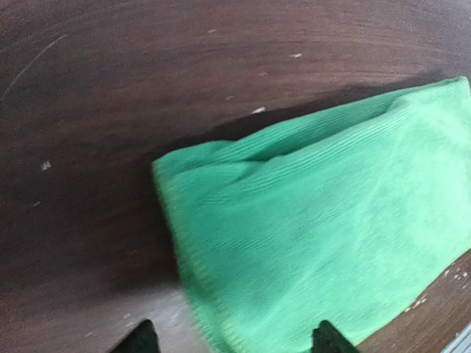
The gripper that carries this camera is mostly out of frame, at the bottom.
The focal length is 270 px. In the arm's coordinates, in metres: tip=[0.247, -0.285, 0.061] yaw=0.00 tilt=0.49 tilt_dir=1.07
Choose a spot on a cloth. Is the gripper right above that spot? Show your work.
Cloth: pixel (329, 215)
Where the gripper would land: (218, 303)
Offset right in the picture ≈ 0.062 m
Offset up in the picture ≈ 0.044 m
Picture right, in the arm's axes = (cos(yaw), sin(yaw)) = (cos(0.00), sin(0.00)) = (1.000, 0.000)
Picture up, in the arm's axes = (-sin(yaw), cos(yaw)) = (0.000, 1.000)
Move = offset right × picture right + offset up × picture up = 0.062 × (1.000, 0.000) + 0.044 × (0.000, 1.000) = (0.062, 0.044) m
New position = tip + move = (0.247, -0.285) + (0.062, 0.044) = (0.309, -0.241) m
Distance to move = √(0.062² + 0.044²) = 0.076 m
Lined up (within 0.02 m)? 0.076 ≥ 0.02, so no
